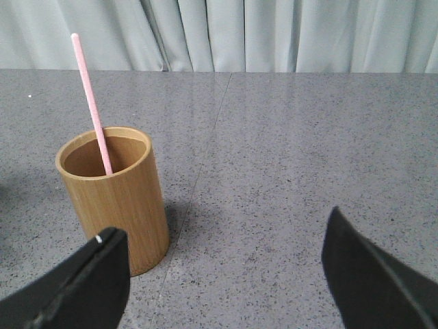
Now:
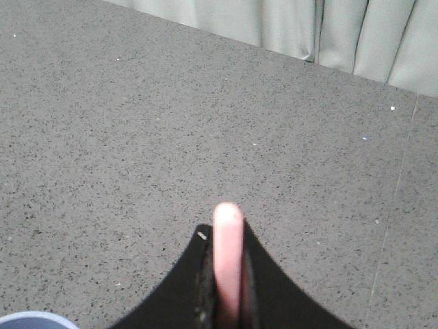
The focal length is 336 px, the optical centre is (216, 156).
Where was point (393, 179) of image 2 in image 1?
[217, 110]
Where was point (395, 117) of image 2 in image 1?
[218, 85]
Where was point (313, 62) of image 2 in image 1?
[167, 70]
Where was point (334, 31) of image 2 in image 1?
[171, 47]
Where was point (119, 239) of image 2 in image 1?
[52, 171]
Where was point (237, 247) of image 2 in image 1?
moved
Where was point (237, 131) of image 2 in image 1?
[121, 111]
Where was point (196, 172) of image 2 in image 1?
hidden
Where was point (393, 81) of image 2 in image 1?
[217, 69]
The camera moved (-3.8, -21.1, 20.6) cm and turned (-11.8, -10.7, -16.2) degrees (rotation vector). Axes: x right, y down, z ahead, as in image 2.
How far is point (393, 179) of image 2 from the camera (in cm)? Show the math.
In image 1: (217, 110)
Lens distortion: small
Corrected for the turn = (217, 110) rotated by (11.8, 10.7, 16.2) degrees = (306, 47)
Shift in y = 47 - 179 = -132 px
Pixels from centre = 47 - 156 = -109 px
Depth = (focal length × move down - pixels from centre × move ahead) / shift = (336 × (-21.1) - (-109) × 20.6) / (-132) = (-7089.6 - (-2245.4)) / (-132) = -4844.2 / (-132) = 36.7 cm
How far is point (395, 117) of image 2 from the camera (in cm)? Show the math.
In image 1: (218, 85)
Lens distortion: small
Corrected for the turn = (218, 85) rotated by (11.8, 10.7, 16.2) degrees = (316, 19)
Shift in y = 19 - 117 = -98 px
Pixels from centre = 19 - 156 = -137 px
Depth = (focal length × move down - pixels from centre × move ahead) / shift = (336 × (-21.1) - (-137) × 20.6) / (-98) = (-7089.6 - (-2822.2)) / (-98) = -4267.4 / (-98) = 43.5 cm
